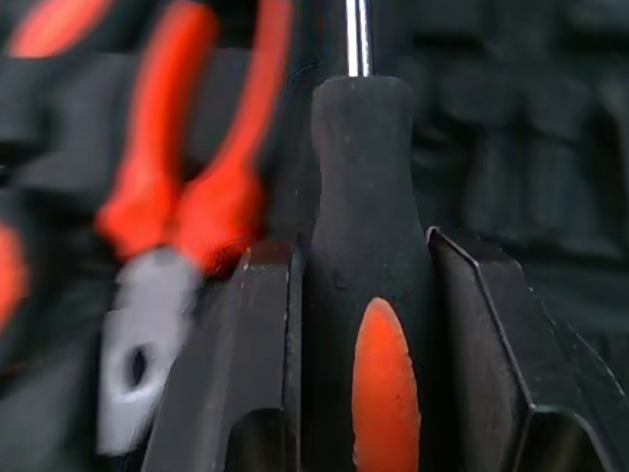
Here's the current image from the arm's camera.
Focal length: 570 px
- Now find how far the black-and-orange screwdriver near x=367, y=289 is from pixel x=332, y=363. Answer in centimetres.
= 1.1
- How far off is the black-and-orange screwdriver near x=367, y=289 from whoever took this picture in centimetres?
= 7.8
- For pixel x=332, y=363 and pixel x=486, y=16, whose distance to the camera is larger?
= pixel x=486, y=16
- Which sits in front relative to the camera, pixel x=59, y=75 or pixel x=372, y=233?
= pixel x=372, y=233
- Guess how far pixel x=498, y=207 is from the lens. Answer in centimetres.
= 14.6
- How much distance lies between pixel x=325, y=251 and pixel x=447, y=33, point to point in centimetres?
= 11.8
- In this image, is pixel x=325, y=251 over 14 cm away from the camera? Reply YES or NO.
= NO
